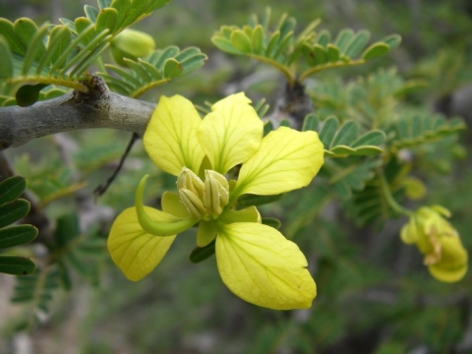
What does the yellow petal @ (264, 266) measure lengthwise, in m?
0.018 m
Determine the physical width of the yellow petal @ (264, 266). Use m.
0.011 m
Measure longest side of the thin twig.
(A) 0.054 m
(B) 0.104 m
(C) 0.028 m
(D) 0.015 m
(D)
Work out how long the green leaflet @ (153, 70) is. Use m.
0.019 m
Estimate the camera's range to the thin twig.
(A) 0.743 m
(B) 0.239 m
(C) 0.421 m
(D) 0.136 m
(D)
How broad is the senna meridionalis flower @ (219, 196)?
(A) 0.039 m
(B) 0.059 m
(A)
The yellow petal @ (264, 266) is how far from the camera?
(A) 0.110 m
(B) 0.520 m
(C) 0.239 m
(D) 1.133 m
(A)
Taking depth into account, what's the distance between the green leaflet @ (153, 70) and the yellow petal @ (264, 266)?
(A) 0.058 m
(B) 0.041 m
(B)
